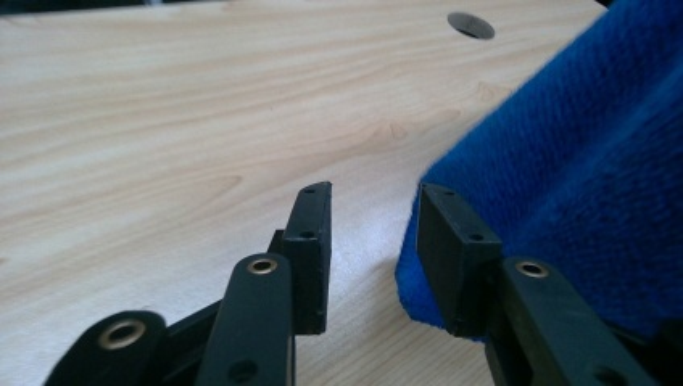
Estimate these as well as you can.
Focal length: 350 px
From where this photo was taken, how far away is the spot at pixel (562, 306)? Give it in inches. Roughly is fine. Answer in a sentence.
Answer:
Along the camera's viewing axis, the spot at pixel (562, 306) is 2 inches out.
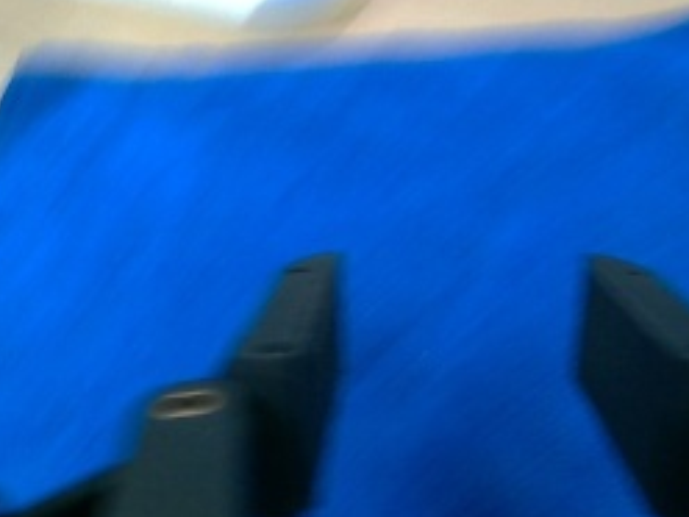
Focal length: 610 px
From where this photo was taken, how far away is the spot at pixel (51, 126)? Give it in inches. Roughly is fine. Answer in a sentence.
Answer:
Along the camera's viewing axis, the spot at pixel (51, 126) is 9 inches out.
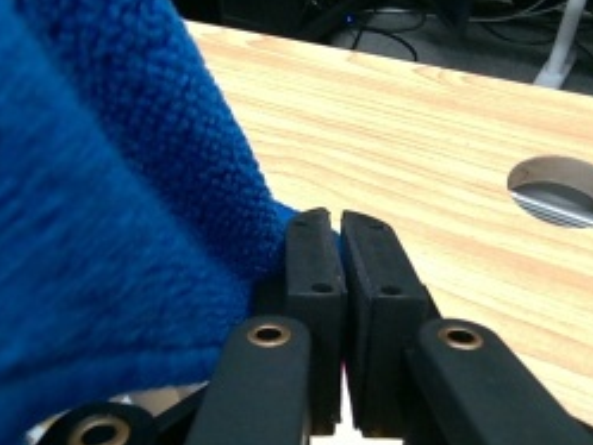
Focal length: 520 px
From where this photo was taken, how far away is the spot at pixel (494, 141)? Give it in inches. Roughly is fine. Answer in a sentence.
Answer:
Along the camera's viewing axis, the spot at pixel (494, 141) is 11 inches out.
